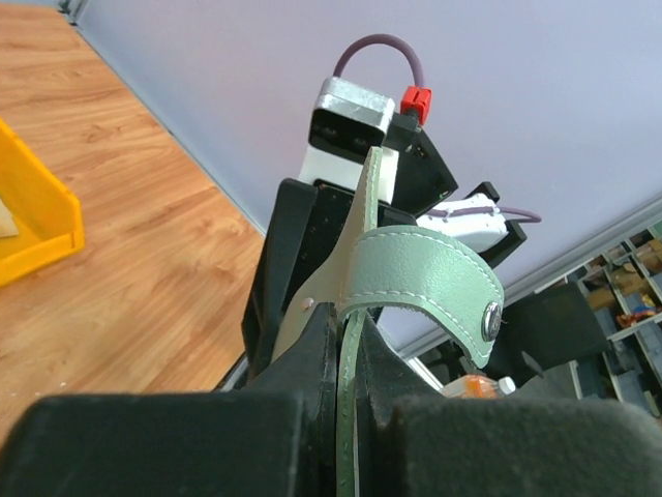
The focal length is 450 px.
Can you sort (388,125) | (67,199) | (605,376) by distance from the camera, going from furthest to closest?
(605,376)
(67,199)
(388,125)

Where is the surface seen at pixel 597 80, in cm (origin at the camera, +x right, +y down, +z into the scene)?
(43.0, -27.2, 70.0)

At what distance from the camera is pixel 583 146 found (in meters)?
0.75

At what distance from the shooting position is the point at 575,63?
2.301ft

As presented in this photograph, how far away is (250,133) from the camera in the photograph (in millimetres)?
934

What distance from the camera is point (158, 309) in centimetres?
65.3

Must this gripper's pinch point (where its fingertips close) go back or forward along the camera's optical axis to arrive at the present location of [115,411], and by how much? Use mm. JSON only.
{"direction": "back", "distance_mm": 115}

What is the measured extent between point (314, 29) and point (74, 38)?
0.46 meters

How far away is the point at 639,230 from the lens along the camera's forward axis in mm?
770

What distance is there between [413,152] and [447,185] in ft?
0.12

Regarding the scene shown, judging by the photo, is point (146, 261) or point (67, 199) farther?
point (146, 261)

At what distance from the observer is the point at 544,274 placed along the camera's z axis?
0.85m

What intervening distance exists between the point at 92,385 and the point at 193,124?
0.61 meters

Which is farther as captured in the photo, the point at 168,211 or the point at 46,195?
the point at 168,211

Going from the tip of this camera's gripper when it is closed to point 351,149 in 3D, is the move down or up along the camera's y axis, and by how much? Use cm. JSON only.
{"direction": "up", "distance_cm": 7.8}

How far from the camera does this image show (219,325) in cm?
71.5

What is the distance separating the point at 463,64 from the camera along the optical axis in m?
0.75

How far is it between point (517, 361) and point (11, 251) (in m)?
2.44

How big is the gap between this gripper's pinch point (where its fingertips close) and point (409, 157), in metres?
0.20

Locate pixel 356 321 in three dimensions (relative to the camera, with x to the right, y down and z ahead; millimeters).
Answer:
(7, 19, 115)

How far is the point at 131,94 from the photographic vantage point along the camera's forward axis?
0.88 metres

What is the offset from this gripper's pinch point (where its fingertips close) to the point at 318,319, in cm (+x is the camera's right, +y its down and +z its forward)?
(-0.9, -0.1, -2.7)

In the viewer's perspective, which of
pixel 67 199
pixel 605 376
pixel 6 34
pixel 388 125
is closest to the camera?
pixel 388 125

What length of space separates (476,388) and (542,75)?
0.60 meters

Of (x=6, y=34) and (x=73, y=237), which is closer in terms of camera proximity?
(x=73, y=237)

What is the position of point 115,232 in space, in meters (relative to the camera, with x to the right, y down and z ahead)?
(-0.319, -0.024, 0.672)

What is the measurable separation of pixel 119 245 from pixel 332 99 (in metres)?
0.53
